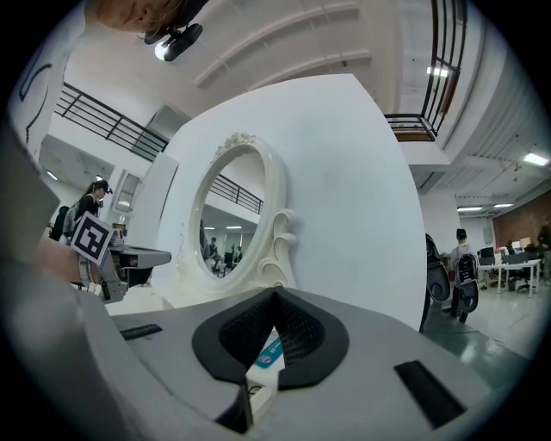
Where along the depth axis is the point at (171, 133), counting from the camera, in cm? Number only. 304
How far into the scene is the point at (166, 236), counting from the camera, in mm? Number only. 827
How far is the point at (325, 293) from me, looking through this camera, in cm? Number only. 28
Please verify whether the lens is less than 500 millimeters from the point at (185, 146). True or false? False.
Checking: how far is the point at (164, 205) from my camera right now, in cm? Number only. 105
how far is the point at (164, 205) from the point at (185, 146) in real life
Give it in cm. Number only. 81
